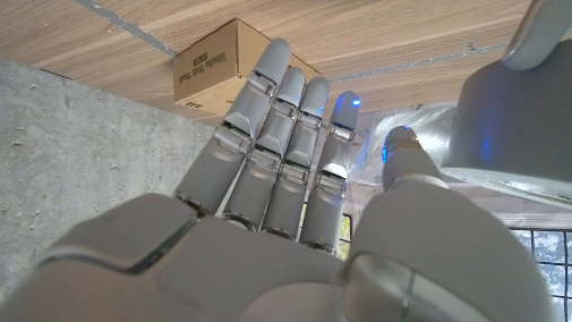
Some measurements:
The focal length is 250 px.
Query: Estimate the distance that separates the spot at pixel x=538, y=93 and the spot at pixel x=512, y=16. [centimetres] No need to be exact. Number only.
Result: 33
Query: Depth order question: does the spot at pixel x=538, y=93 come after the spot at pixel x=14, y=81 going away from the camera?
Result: nope
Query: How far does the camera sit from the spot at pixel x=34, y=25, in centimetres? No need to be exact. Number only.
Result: 31
